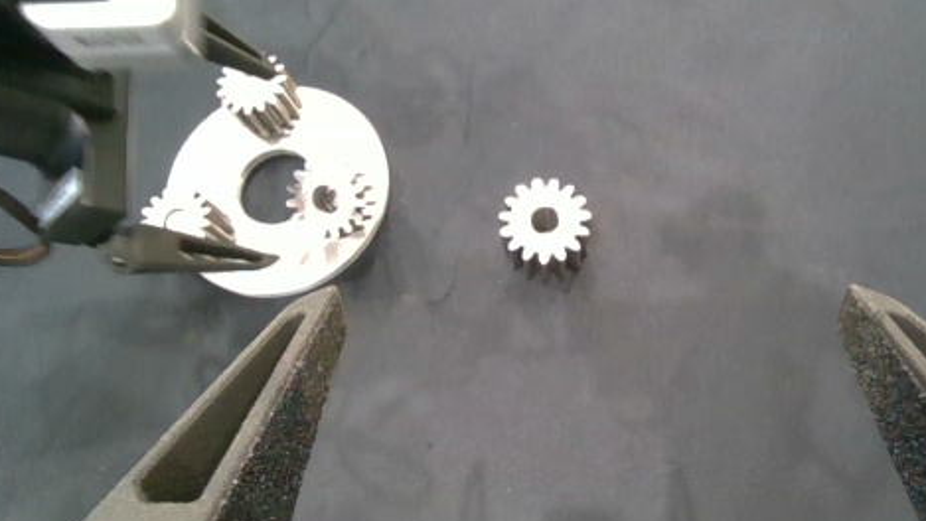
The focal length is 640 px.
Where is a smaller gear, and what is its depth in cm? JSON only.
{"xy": [332, 200], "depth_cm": 38.7}
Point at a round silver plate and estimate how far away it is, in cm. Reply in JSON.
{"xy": [332, 137], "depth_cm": 39.4}
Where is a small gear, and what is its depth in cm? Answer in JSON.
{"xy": [547, 218], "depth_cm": 35.7}
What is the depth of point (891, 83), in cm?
38.8
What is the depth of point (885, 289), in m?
0.358
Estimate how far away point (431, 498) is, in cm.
34.7
